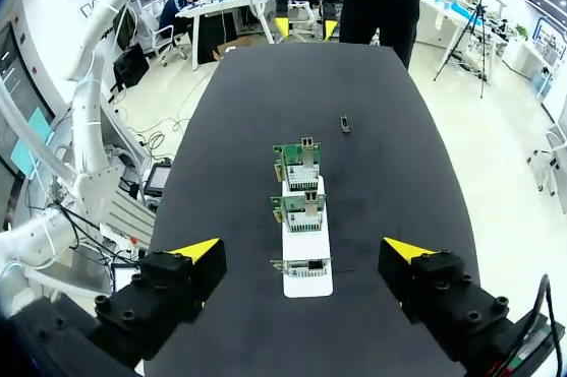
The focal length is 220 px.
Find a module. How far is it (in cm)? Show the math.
Location: (297, 163)
Edge pixels: (274, 164), (319, 164)
Span in pixels = 319 - 274 = 45 px
Actual span ≈ 6.7 cm
Depth = focal length × actual span / span in pixels = 220 × 6.7 / 45 = 32.8 cm
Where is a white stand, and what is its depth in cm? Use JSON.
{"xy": [306, 245], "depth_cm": 35.3}
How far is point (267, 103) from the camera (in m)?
0.56
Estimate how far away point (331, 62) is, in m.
0.66
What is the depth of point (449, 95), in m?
1.81
